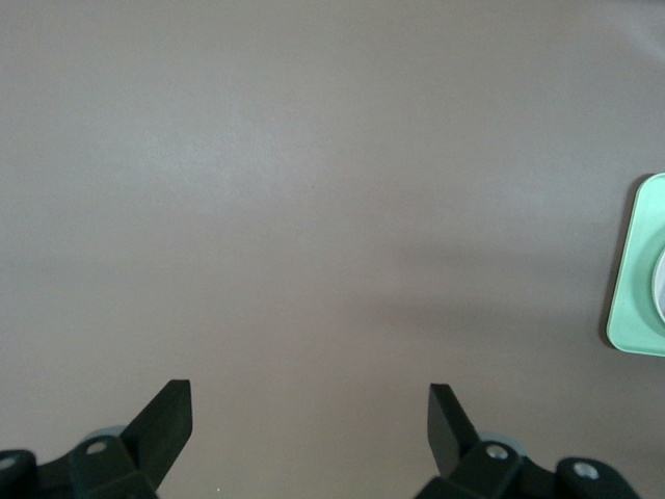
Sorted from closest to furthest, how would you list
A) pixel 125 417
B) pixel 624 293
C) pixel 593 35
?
pixel 593 35, pixel 624 293, pixel 125 417

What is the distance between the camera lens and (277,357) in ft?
2.032

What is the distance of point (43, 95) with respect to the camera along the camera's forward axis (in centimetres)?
57.6

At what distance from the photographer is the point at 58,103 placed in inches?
22.71

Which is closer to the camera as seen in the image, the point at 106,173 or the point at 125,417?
the point at 106,173

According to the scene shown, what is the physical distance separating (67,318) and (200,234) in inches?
9.88

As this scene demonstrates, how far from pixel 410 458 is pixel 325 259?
34.6 cm

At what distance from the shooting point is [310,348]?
0.616 meters

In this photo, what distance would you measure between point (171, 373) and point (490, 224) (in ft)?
1.761

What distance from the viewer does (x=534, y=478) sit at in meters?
0.102

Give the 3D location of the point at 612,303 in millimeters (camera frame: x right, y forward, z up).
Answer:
(411, 592, -73)

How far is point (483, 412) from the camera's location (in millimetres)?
624

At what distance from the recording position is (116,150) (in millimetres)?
584

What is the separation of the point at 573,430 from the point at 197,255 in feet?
2.099

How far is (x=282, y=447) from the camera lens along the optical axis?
638 mm

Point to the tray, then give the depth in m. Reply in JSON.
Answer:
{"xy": [634, 270], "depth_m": 0.584}

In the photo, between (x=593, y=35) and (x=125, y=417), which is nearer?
(x=593, y=35)

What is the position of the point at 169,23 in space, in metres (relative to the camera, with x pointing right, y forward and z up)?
(-0.233, 0.560, 0.324)
